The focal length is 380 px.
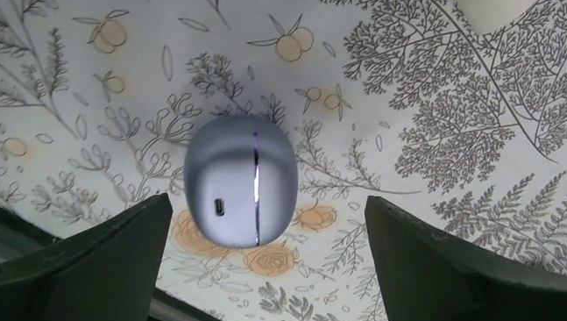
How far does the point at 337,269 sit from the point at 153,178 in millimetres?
121

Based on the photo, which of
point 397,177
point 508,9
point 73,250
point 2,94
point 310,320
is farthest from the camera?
point 310,320

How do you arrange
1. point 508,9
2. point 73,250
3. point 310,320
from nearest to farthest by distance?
point 73,250
point 508,9
point 310,320

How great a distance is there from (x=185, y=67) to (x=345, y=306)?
0.187 m

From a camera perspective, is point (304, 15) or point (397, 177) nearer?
point (304, 15)

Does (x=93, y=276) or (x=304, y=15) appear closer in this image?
(x=93, y=276)

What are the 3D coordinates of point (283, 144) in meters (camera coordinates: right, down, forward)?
(0.000, -0.007, 0.154)

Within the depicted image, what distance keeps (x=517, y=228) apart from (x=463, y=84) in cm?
11.2

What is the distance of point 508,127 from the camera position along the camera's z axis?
0.594 feet

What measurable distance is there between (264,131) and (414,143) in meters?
0.075

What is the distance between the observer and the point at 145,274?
0.113m

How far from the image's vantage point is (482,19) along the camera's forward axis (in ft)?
0.419

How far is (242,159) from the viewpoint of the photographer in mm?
147

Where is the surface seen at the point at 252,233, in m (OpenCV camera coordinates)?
(-0.013, 0.031, 0.162)

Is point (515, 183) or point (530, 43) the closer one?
point (530, 43)

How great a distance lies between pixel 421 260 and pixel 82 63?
0.442 feet

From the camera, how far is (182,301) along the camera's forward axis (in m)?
0.230

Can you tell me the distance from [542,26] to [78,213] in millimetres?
223

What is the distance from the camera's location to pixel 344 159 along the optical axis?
181mm

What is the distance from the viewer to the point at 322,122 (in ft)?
0.550

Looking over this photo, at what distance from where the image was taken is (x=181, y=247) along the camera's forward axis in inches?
7.96

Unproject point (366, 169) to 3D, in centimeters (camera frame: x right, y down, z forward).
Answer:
(4.1, 0.5, 18.6)

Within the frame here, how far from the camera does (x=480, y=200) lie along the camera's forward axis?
0.208 meters
